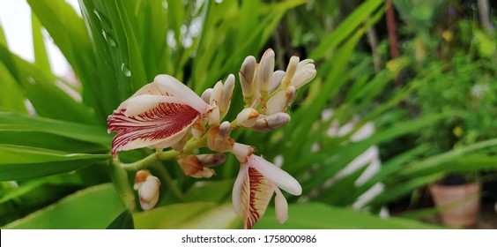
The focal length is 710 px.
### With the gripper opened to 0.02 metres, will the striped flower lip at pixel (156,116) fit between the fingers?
No.

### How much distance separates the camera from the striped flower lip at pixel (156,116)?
The camera is 0.346 metres from the striped flower lip at pixel (156,116).

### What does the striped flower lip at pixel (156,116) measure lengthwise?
I'd guess 0.047 metres.

